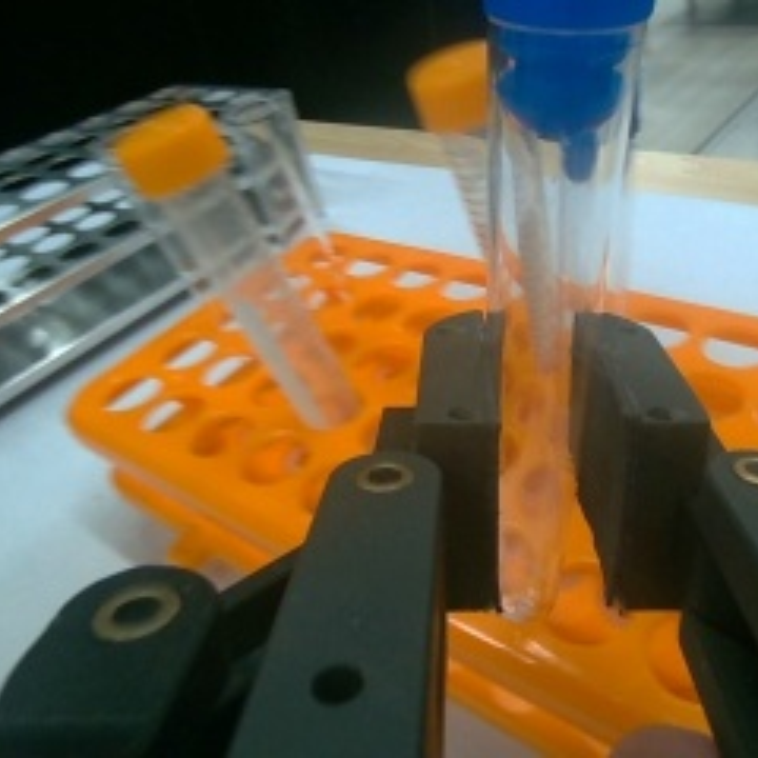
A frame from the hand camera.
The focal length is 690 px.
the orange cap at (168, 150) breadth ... 2.0 centimeters
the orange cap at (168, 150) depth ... 13.6 centimeters
